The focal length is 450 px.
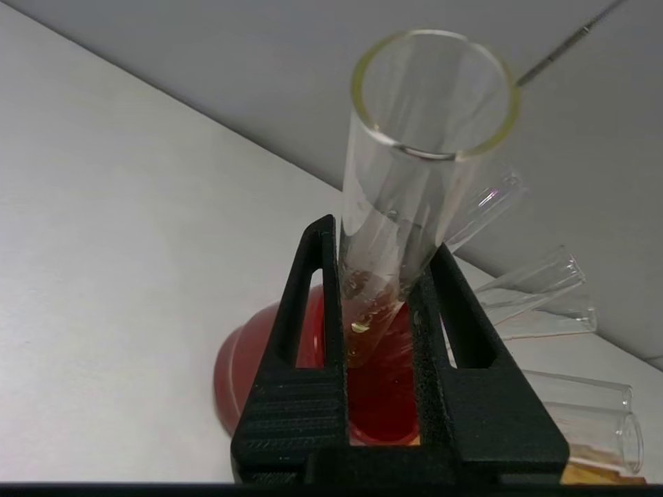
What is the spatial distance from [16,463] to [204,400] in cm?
8.6

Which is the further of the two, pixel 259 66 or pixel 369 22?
pixel 259 66

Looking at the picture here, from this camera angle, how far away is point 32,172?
25.1cm

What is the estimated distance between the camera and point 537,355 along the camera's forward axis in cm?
41.0

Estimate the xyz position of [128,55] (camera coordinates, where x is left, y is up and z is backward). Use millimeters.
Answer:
(142, 135, -308)

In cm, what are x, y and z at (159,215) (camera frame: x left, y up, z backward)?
(10.8, 2.1, -27.9)

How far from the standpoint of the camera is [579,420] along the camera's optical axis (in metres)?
0.404

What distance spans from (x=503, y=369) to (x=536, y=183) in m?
0.295

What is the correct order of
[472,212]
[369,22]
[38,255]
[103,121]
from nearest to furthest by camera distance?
[38,255] < [369,22] < [103,121] < [472,212]

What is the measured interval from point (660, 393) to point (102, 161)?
1.956 ft

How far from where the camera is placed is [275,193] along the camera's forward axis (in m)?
0.334

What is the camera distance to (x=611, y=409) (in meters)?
0.435

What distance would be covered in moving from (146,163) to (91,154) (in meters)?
0.032

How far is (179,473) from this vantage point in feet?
0.741

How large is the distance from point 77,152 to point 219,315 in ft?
0.434

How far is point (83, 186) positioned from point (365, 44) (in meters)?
0.190

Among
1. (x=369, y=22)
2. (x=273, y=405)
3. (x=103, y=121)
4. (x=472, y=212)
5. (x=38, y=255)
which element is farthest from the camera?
(x=472, y=212)

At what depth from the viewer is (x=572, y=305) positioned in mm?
459

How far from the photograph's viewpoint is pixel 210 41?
0.946ft

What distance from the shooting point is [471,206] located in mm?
373

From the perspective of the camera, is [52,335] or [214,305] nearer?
[52,335]

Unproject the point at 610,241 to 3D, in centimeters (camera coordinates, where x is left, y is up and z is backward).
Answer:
(-23.6, 0.6, -37.4)
